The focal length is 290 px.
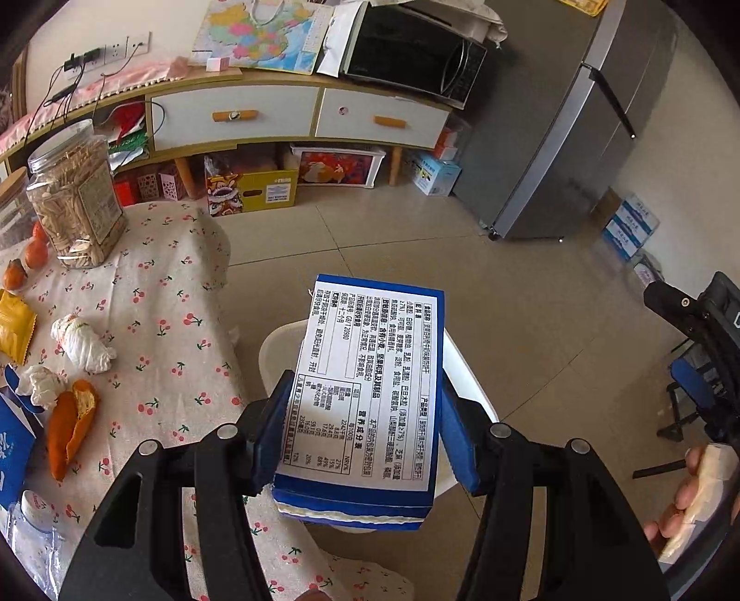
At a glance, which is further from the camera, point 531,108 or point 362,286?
point 531,108

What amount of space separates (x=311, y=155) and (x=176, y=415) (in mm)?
906

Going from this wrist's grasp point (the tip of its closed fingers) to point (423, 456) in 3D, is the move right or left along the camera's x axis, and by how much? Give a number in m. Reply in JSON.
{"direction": "right", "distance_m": 0.022}

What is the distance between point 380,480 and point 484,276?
91.2 cm

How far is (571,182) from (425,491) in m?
1.288

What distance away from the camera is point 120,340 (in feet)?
0.592

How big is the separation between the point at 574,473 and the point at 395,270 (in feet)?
2.497

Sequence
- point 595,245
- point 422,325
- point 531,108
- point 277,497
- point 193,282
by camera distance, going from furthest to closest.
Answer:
point 595,245 → point 531,108 → point 193,282 → point 422,325 → point 277,497

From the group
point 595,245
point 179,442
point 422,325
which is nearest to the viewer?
point 422,325

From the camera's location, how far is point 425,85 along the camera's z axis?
2.256 ft

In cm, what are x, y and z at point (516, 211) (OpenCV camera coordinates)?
(56.4, -35.4, 91.3)

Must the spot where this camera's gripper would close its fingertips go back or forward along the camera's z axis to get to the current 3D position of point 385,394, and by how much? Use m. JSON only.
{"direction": "back", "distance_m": 0.030}

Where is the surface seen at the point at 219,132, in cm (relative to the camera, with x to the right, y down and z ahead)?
(-40.3, -48.3, 61.2)

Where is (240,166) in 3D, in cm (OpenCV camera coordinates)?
(-39.1, -44.0, 76.3)

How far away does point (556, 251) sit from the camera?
1.218 meters

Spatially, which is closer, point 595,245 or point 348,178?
point 348,178

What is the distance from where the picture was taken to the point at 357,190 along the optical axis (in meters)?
1.007

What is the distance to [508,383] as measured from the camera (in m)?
0.657

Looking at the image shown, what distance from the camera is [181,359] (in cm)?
19.7

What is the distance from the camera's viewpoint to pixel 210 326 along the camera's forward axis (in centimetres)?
22.4

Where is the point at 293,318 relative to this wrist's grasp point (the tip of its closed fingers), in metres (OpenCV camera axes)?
(-0.157, -0.007, 0.490)

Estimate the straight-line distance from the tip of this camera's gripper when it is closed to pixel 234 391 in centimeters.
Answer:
12.6

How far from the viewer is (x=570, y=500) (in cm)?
4.4

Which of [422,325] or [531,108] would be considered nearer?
[422,325]

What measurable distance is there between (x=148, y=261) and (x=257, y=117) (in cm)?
62.3

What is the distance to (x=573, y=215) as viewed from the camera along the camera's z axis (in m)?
1.134

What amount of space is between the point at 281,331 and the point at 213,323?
0.261ft
